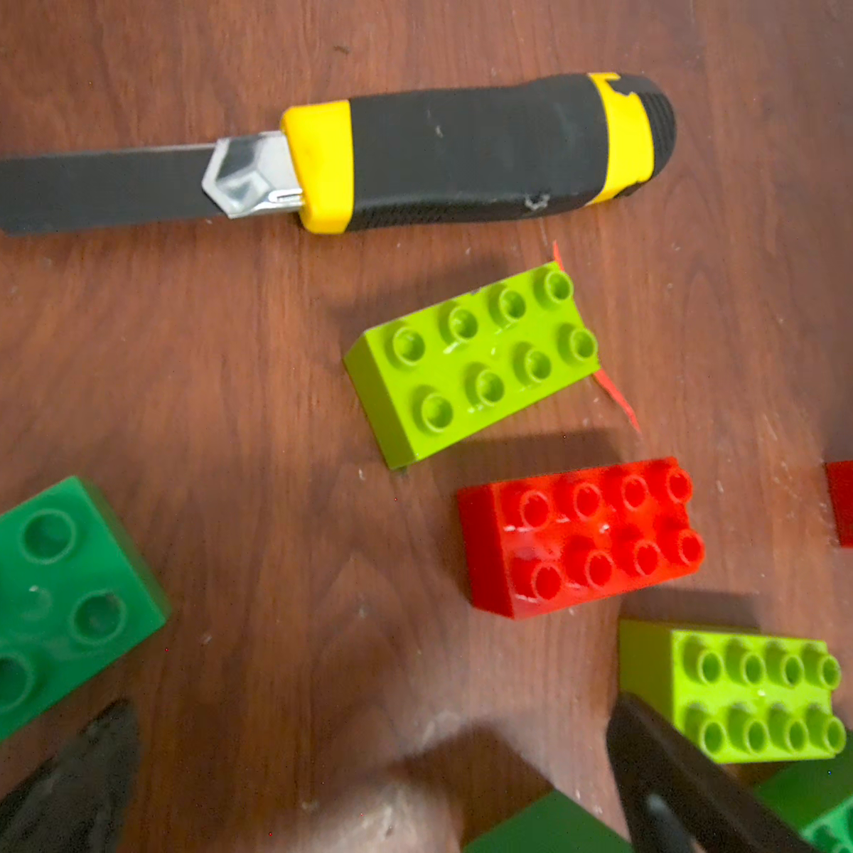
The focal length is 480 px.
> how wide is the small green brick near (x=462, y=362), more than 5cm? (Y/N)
N
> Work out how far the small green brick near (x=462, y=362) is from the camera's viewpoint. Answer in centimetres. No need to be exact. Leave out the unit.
12
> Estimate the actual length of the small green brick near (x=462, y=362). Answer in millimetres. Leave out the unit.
65
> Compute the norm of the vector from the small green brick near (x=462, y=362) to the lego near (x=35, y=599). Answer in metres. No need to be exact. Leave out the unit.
0.10
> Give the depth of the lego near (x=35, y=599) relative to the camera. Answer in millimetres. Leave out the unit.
83
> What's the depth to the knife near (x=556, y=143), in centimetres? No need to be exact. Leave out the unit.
14
